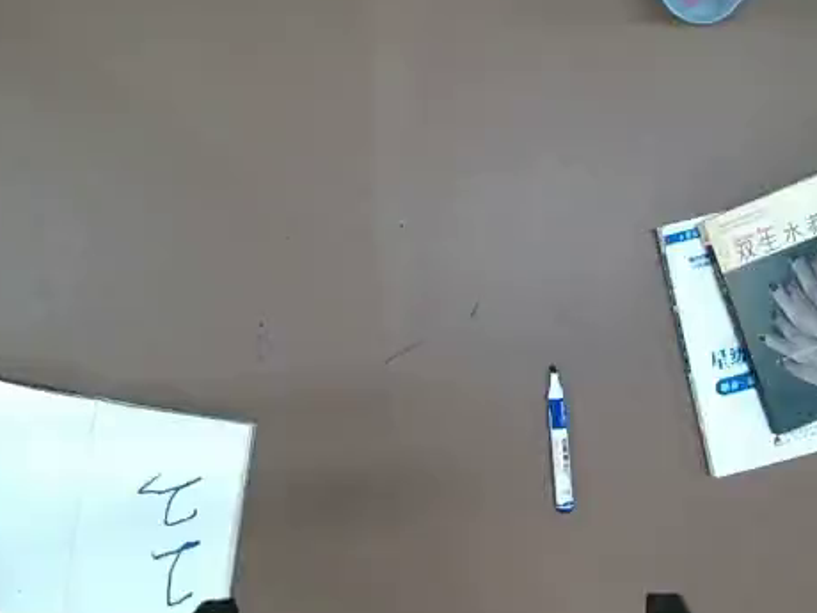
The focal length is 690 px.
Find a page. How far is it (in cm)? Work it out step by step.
Pixel: (162, 496)
Opposite edges: (80, 514), (237, 537)
Size in the image = sqrt((237 - 80)**2 + (537 - 514)**2) = 159 px
True size ~ 13.9 cm
Distance from the camera = focal length * true size / size in the image = 690 * 13.9 / 159 = 60.3 cm
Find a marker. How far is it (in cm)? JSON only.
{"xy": [558, 409], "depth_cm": 63.5}
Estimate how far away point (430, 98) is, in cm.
61.0
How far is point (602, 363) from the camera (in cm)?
63.6
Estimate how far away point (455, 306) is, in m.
0.626
